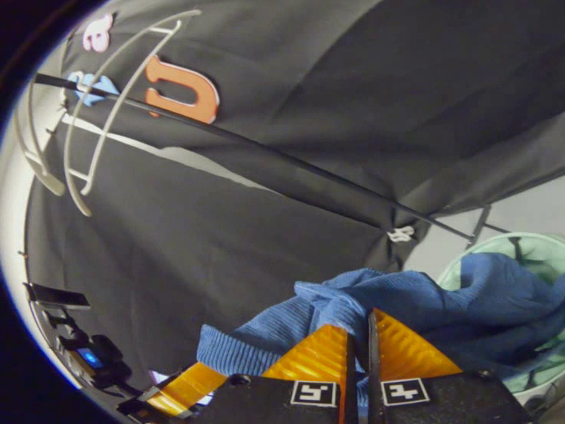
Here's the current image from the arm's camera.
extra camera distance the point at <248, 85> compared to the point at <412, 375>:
17.5 inches
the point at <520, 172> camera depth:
20.2 inches
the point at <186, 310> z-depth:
39.9 inches
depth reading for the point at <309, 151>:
26.9 inches
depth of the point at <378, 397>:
2.1 inches
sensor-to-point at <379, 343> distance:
3.7 inches
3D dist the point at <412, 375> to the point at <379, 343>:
1.1 inches
